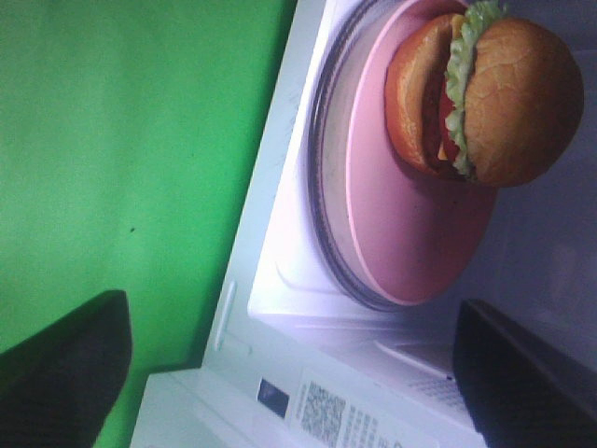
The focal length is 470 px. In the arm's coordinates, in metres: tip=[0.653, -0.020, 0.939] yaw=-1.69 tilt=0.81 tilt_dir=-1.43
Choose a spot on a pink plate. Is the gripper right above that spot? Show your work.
Pink plate: pixel (407, 228)
Going straight down, the gripper lands at: (65, 248)
Error right in the picture ≈ 0.211 m
Error up in the picture ≈ -0.015 m, ignoring height (the point only appears above the landing spot because of the viewpoint)
Picture right, in the arm's axes = (cos(yaw), sin(yaw)) = (cos(-1.69), sin(-1.69)) = (-0.119, -0.993)
Picture up, in the arm's axes = (-sin(yaw), cos(yaw)) = (0.993, -0.119)
Move = error right * picture right + error up * picture up = 0.211 * (-0.119, -0.993) + (-0.015) * (0.993, -0.119) = (-0.040, -0.208) m
Target = tip + move = (0.653, -0.020) + (-0.040, -0.208) = (0.613, -0.228) m
Length of the move = sqrt((-0.040)^2 + (-0.208)^2) = 0.212 m
Lined up (within 0.02 m)? 0.212 >= 0.02, so no
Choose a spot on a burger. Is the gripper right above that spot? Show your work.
Burger: pixel (483, 93)
Going straight down, the gripper lands at: (65, 248)
Error right in the picture ≈ 0.183 m
Error up in the picture ≈ 0.075 m
Picture right, in the arm's axes = (cos(yaw), sin(yaw)) = (cos(-1.69), sin(-1.69)) = (-0.119, -0.993)
Picture up, in the arm's axes = (-sin(yaw), cos(yaw)) = (0.993, -0.119)
Move = error right * picture right + error up * picture up = 0.183 * (-0.119, -0.993) + 0.075 * (0.993, -0.119) = (0.053, -0.191) m
Target = tip + move = (0.653, -0.020) + (0.053, -0.191) = (0.706, -0.211) m
Length of the move = sqrt(0.053^2 + (-0.191)^2) = 0.198 m
Lined up (within 0.02 m)? 0.198 >= 0.02, so no
